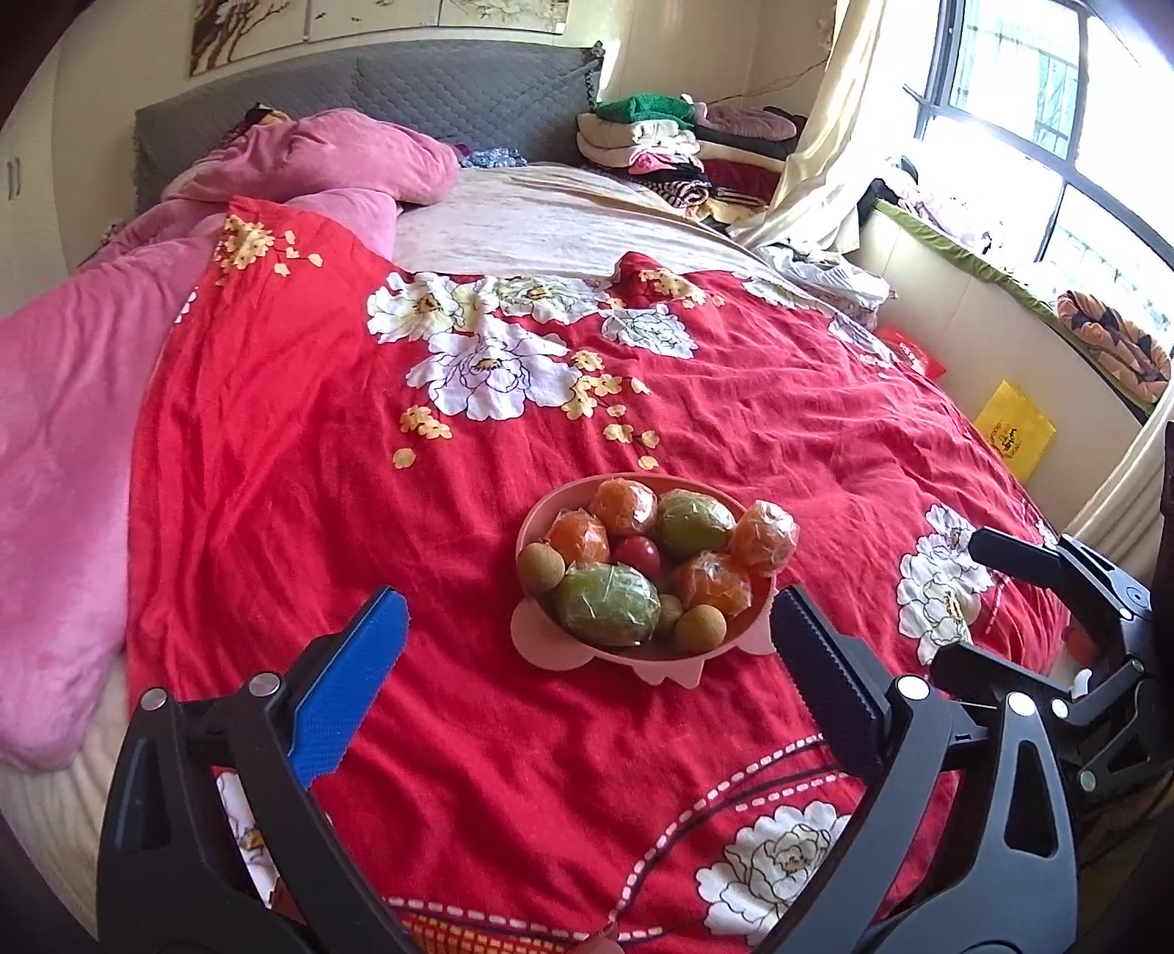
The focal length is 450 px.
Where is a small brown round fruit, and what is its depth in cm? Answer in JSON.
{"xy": [540, 564], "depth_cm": 22.9}
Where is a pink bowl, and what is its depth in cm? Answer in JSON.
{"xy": [544, 643], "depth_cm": 21.7}
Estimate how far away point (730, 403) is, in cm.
39.3
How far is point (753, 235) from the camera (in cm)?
146.2
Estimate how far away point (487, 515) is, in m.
0.28
